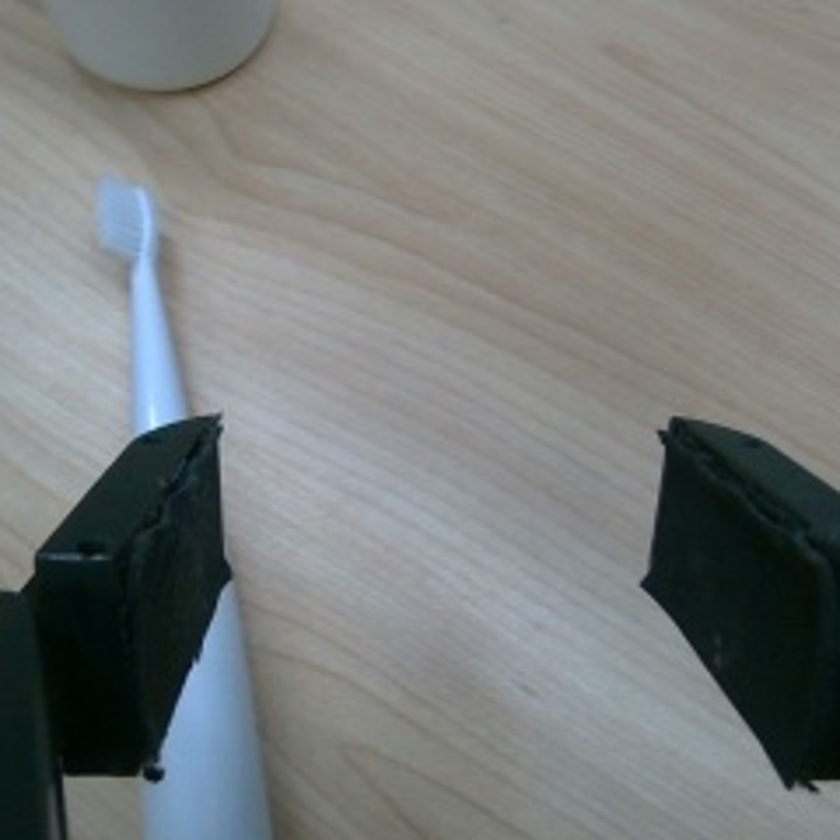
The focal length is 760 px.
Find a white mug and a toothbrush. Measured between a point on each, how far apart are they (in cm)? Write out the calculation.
White mug: pixel (159, 43), depth ≈ 21.9 cm
Toothbrush: pixel (208, 799), depth ≈ 15.2 cm
Offset in the image plane ≈ 18.7 cm
Depth offset = 21.9 − 15.2 = 6.7 cm
Distance = √(offset in the image plane² + depth offset²) = √(18.7² + 6.7²) = 19.9 cm
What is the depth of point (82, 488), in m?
0.191
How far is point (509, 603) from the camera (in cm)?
18.4
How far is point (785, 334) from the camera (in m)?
0.214
